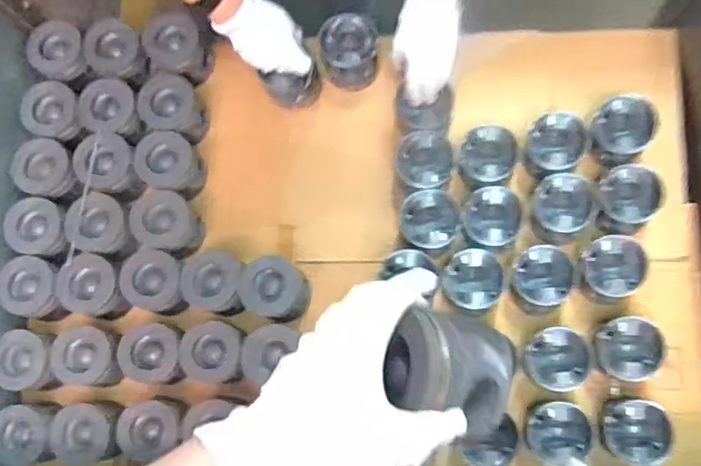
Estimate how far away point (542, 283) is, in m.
0.886
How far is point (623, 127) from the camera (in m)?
0.906
